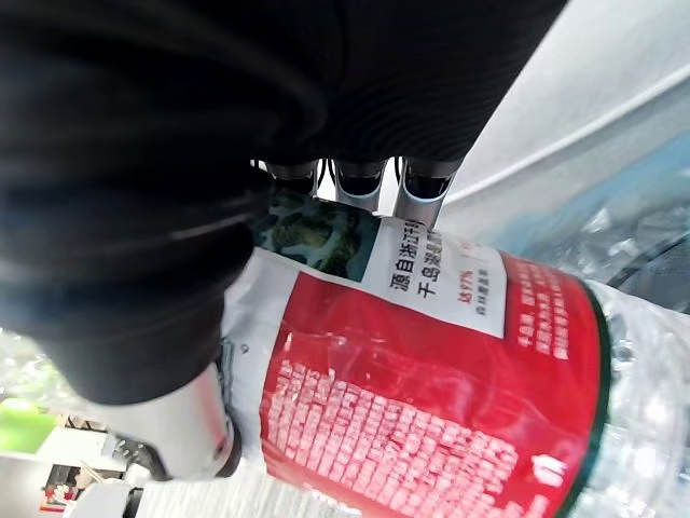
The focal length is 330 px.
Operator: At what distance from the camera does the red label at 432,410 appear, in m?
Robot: 0.083
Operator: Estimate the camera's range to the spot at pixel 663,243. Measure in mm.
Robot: 167
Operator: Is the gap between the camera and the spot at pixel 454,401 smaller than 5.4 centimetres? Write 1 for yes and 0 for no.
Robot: 0
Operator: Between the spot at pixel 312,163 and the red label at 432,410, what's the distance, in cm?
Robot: 7.7
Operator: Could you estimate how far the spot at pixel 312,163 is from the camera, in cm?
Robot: 9.8
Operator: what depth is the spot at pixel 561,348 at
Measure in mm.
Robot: 88
